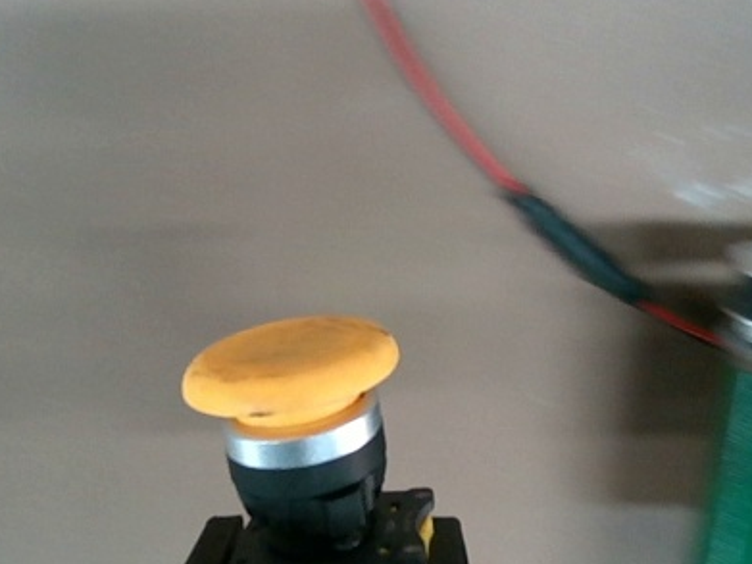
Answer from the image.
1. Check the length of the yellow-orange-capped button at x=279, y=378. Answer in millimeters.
38
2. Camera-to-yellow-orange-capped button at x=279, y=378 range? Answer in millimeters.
128
